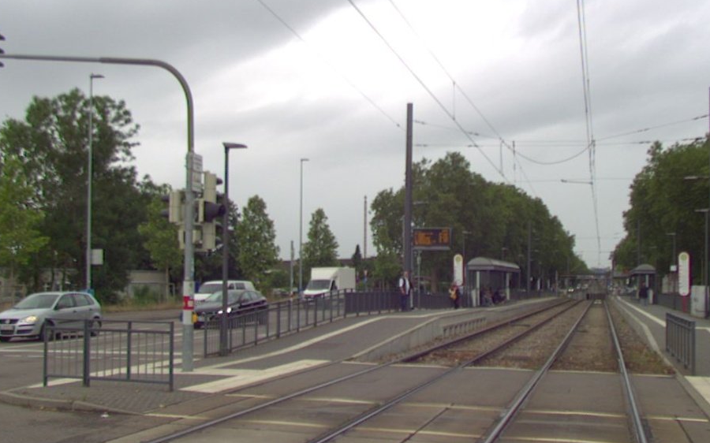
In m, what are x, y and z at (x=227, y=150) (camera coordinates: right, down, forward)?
(-2.82, -1.52, 17.51)

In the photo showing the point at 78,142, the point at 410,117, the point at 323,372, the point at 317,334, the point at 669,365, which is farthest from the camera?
the point at 78,142

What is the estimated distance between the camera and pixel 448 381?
13213mm

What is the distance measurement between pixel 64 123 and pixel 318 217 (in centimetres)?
2355

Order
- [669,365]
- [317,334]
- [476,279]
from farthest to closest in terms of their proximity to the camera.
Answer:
[476,279] → [317,334] → [669,365]

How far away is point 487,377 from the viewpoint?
13.5 metres

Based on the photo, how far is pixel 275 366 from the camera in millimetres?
14902

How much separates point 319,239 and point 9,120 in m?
27.9

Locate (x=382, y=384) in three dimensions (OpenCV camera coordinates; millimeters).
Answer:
(431, 2517, 12337)

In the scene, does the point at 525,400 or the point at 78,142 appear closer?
the point at 525,400

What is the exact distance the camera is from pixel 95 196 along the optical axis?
6254 centimetres

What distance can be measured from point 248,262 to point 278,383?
48.6 m

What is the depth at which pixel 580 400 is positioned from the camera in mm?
10770

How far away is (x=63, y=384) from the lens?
12515 mm

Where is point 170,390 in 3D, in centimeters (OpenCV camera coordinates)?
(-264, 235, 1111)

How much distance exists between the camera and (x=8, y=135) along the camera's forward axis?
60.1 metres

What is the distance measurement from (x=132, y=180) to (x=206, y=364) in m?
50.8

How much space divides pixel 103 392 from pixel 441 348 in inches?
515

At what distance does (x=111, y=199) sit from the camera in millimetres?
63478

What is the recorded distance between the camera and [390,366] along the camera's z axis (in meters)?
16.0

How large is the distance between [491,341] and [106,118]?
150ft

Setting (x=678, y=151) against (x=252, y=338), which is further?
(x=678, y=151)

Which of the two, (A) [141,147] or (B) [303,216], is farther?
(B) [303,216]
